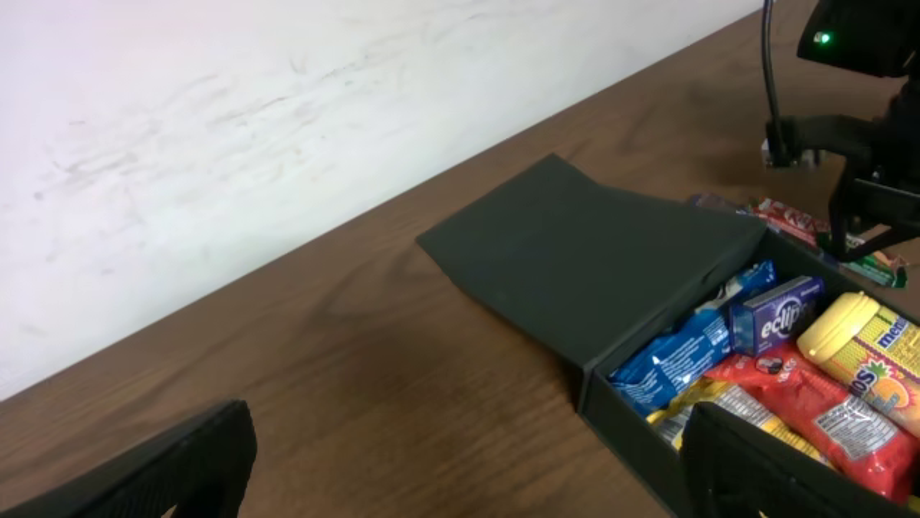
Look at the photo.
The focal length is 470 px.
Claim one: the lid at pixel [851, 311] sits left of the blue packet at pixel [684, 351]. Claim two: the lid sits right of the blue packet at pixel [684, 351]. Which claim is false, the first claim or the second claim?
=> the first claim
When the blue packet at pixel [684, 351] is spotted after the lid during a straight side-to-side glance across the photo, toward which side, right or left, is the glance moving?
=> left
